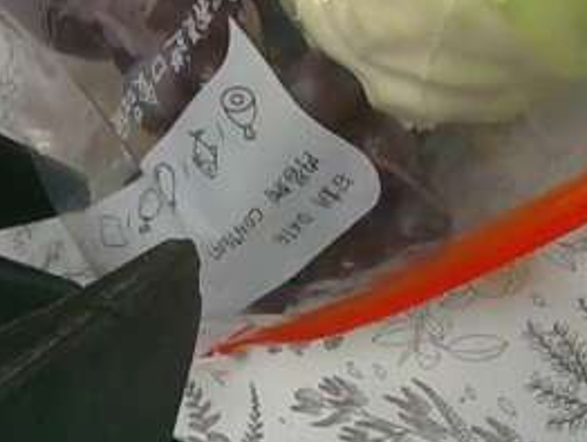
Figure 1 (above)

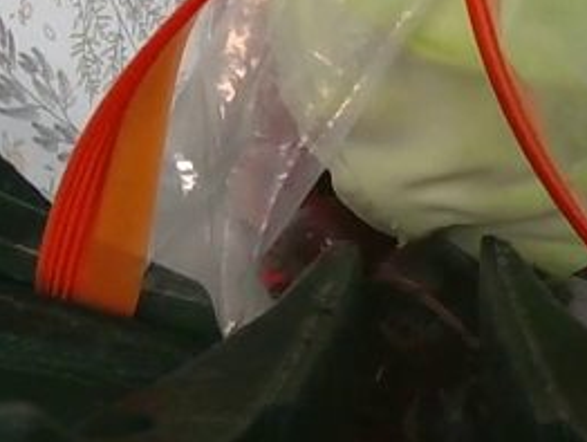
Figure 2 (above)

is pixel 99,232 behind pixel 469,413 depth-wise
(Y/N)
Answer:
N.
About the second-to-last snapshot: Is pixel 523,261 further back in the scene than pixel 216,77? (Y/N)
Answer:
Y.
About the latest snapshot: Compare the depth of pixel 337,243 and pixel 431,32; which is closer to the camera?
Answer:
Pixel 431,32 is closer to the camera.
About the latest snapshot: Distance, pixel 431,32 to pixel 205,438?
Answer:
Roughly 0.07 metres.
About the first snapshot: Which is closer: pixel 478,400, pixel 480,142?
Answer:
Pixel 480,142 is closest.
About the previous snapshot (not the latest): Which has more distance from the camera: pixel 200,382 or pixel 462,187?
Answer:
My answer is pixel 200,382.
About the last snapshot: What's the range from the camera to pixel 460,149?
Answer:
About 0.13 metres from the camera.
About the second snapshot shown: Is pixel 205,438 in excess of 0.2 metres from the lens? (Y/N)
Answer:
N.
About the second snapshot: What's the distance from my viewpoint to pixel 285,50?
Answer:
0.14 metres.
